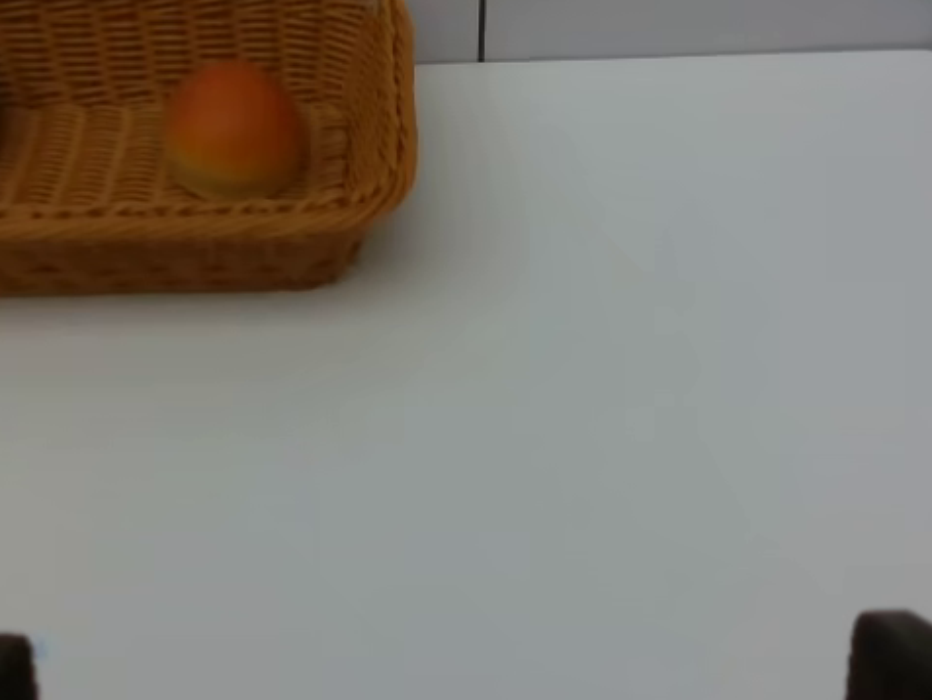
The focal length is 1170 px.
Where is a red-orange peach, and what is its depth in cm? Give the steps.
Location: (237, 135)
Edge pixels: (165, 130), (305, 130)
Size in pixels = 305 - 165 = 140 px
Actual size: about 6.6 cm
Distance = focal length * actual size / size in pixels = 1170 * 6.6 / 140 = 55.2 cm
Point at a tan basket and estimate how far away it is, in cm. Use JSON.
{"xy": [59, 180], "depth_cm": 58.7}
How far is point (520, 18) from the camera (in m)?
0.653
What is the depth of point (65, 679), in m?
0.408
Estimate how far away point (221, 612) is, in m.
0.424
